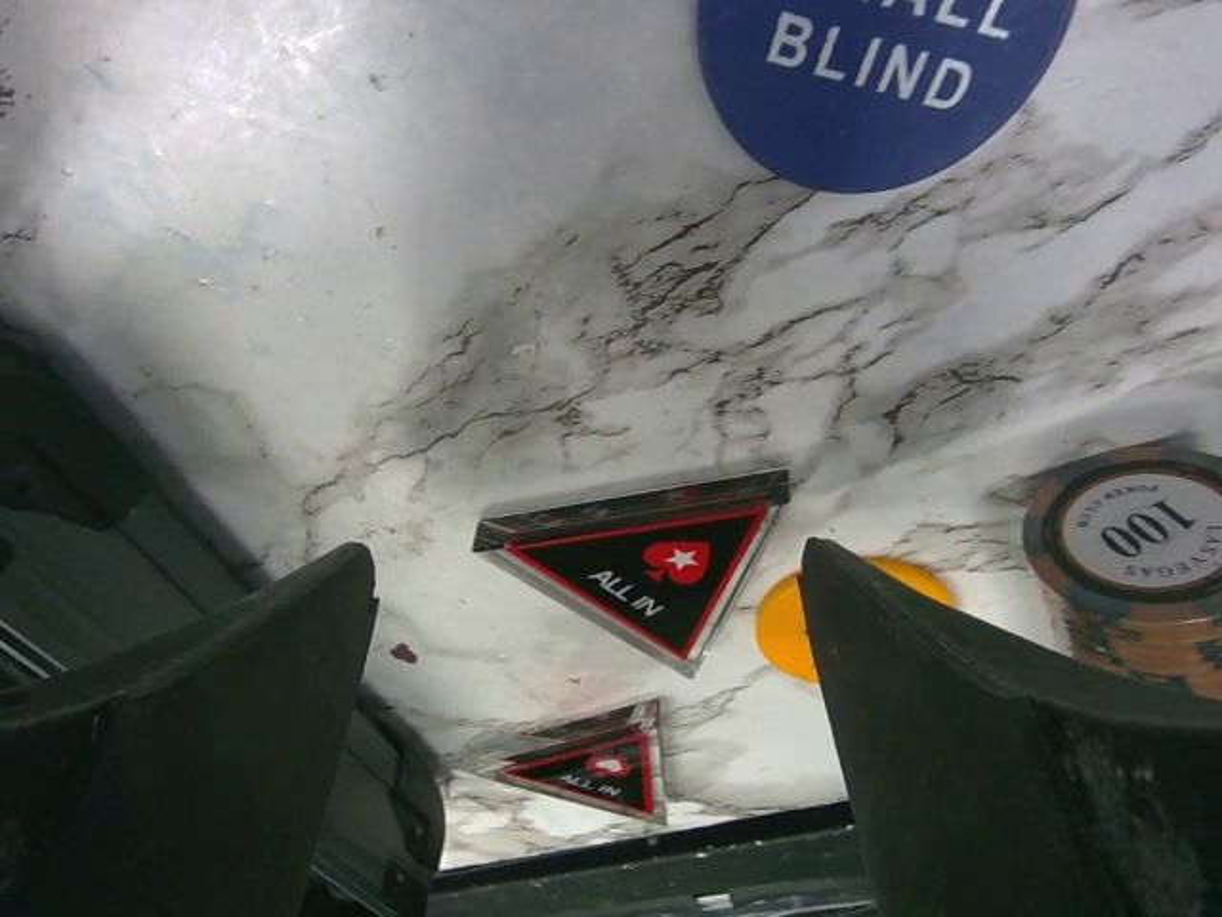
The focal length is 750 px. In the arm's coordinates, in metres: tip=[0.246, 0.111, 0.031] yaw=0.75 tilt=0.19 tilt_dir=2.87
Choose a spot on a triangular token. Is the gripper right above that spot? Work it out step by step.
Triangular token: pixel (659, 577)
Where the gripper would land: (598, 500)
Gap right in the image ~ 0.014 m
Gap up in the image ~ -0.019 m
Image right, in the arm's axes = (cos(yaw), sin(yaw)) = (cos(0.75), sin(0.75)) = (0.732, 0.682)
Image up, in the arm's axes = (-sin(yaw), cos(yaw)) = (-0.682, 0.732)
Move = gap right * image right + gap up * image up = 0.014 * (0.732, 0.682) + (-0.019) * (-0.682, 0.732) = (0.023, -0.004) m
Goal = tip + move = (0.246, 0.111) + (0.023, -0.004) = (0.269, 0.107) m
Distance to move = sqrt(0.023**2 + (-0.004)**2) = 0.023 m
Lined up (within 0.02 m)? 0.023 >= 0.02, so no
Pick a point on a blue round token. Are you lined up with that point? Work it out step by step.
Blue round token: pixel (854, 96)
Where the gripper would land: (598, 500)
Gap right in the image ~ 0.040 m
Gap up in the image ~ 0.083 m
Image right, in the arm's axes = (cos(yaw), sin(yaw)) = (cos(0.75), sin(0.75)) = (0.732, 0.682)
Image up, in the arm's axes = (-sin(yaw), cos(yaw)) = (-0.682, 0.732)
Move = gap right * image right + gap up * image up = 0.040 * (0.732, 0.682) + 0.083 * (-0.682, 0.732) = (-0.027, 0.088) m
Goal = tip + move = (0.246, 0.111) + (-0.027, 0.088) = (0.219, 0.199) m
Distance to move = sqrt((-0.027)**2 + 0.088**2) = 0.092 m
Lined up (within 0.02 m)? 0.092 >= 0.02, so no
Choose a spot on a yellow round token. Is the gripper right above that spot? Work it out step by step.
Yellow round token: pixel (783, 639)
Where the gripper would land: (598, 500)
Gap right in the image ~ 0.046 m
Gap up in the image ~ -0.047 m
Image right, in the arm's axes = (cos(yaw), sin(yaw)) = (cos(0.75), sin(0.75)) = (0.732, 0.682)
Image up, in the arm's axes = (-sin(yaw), cos(yaw)) = (-0.682, 0.732)
Move = gap right * image right + gap up * image up = 0.046 * (0.732, 0.682) + (-0.047) * (-0.682, 0.732) = (0.066, -0.003) m
Goal = tip + move = (0.246, 0.111) + (0.066, -0.003) = (0.312, 0.108) m
Distance to move = sqrt(0.066**2 + (-0.003)**2) = 0.066 m
Lined up (within 0.02 m)? 0.066 >= 0.02, so no
